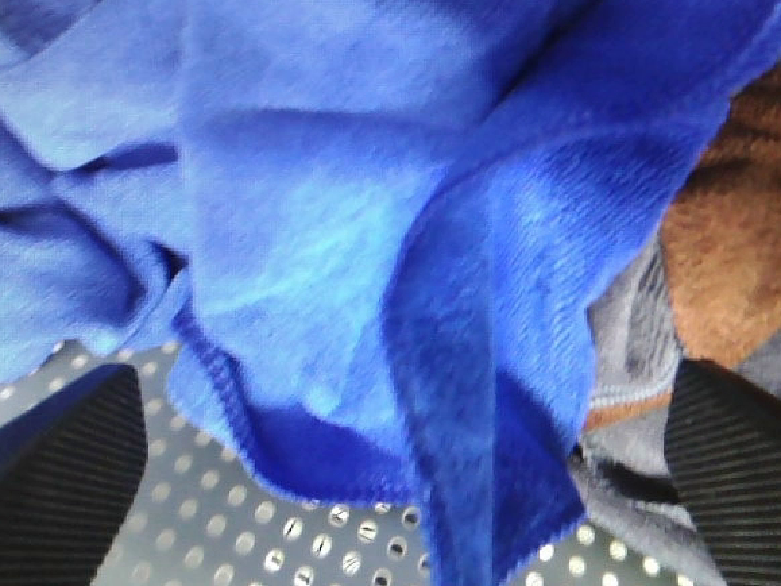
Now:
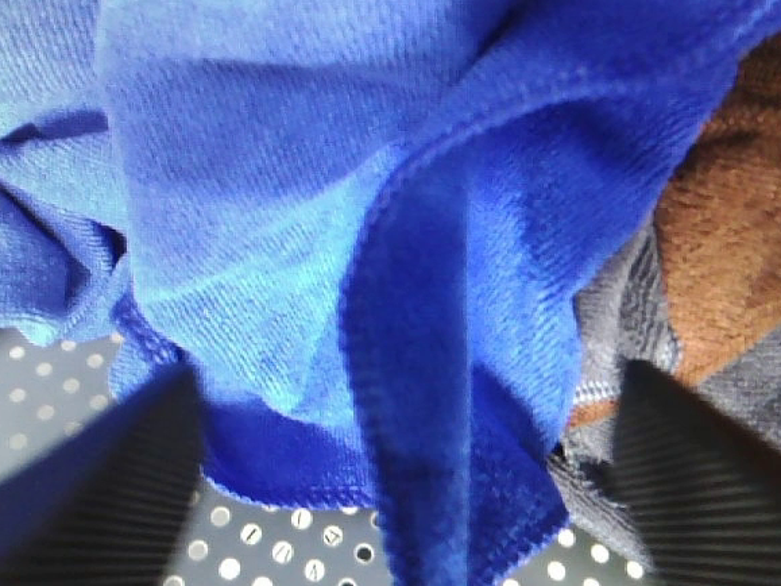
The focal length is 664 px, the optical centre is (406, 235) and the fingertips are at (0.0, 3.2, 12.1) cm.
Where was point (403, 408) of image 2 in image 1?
[437, 403]
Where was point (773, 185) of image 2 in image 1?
[764, 207]
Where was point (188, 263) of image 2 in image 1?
[243, 280]
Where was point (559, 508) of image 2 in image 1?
[576, 502]
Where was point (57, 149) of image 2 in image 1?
[128, 178]
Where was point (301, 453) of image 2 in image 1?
[338, 453]
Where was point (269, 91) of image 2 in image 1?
[319, 131]
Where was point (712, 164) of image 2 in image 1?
[710, 188]
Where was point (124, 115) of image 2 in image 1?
[197, 153]
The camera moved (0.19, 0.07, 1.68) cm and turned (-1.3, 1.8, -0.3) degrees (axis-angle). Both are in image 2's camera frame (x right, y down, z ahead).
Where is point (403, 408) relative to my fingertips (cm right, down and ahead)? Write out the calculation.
Same point in image 1: (437, 403)
Lens distortion: small
Corrected for the turn = (437, 403) rotated by (1.3, -1.8, 0.3) degrees = (415, 387)
Parallax in y = 387 - 408 = -21 px
Pixels from centre = 387 - 235 = 152 px
Depth = (focal length * move down - pixels from centre * move ahead) / parallax = (664 * 0.07 - 152 * 1.68) / (-21) = (46.48 - 255.36) / (-21) = -208.88 / (-21) = 9.9 cm
Right of the camera = (x - centre x) * depth / focal length = (403 - 406) * 9.9 / 664 = 0.0 cm
Down from the camera = (y - centre y) * depth / focal length = (408 - 235) * 9.9 / 664 = 2.6 cm
From the fingertips = (right, down, depth) - fingertips = (0.0, 2.6, 9.9) - (0.0, 3.2, 12.1) = (0.0, -0.6, -2.2) cm
Between the fingers? maybe
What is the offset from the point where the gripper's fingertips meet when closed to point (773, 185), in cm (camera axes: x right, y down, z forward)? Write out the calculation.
Same point in image 1: (764, 207)
Lens distortion: small
Corrected for the turn = (764, 207) rotated by (1.3, -1.8, 0.3) degrees = (738, 194)
Parallax in x = 738 - 773 = -35 px
Pixels from centre = 738 - 406 = 332 px
Depth = (focal length * move right - pixels from centre * move ahead) / parallax = (664 * 0.19 - 332 * 1.68) / (-35) = (126.16 - 557.76) / (-35) = -431.6 / (-35) = 12.3 cm
Right of the camera = (x - centre x) * depth / focal length = (773 - 406) * 12.3 / 664 = 6.8 cm
Down from the camera = (y - centre y) * depth / focal length = (185 - 235) * 12.3 / 664 = -0.9 cm
From the fingertips = (right, down, depth) - fingertips = (6.8, -0.9, 12.3) - (0.0, 3.2, 12.1) = (6.8, -4.1, 0.2) cm
Between the fingers? no
